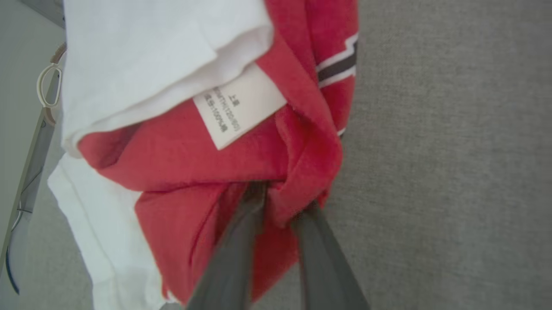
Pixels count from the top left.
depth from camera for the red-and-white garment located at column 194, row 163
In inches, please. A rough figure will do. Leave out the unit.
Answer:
3
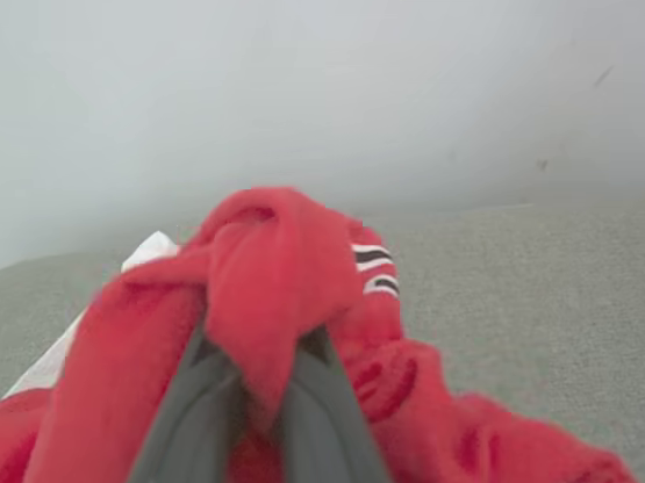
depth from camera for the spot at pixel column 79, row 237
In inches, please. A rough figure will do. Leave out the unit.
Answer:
22
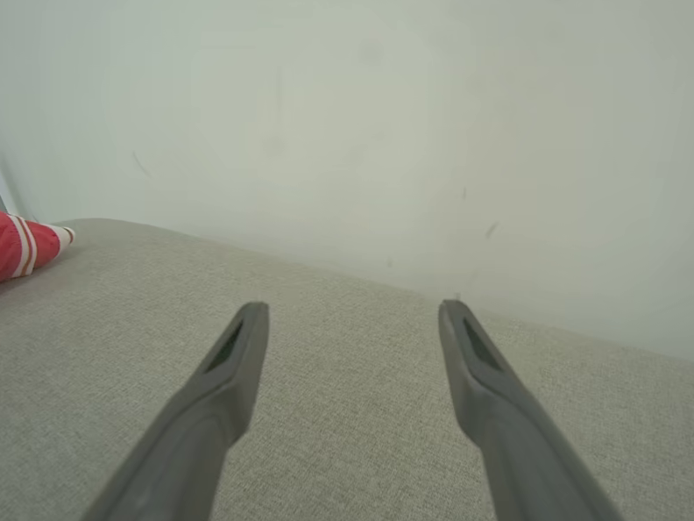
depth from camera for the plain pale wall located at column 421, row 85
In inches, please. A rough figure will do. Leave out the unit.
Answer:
17
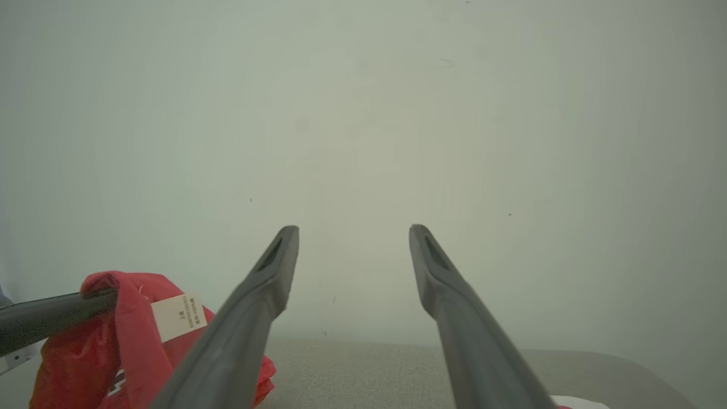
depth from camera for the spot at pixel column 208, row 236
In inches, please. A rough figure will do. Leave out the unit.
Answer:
26
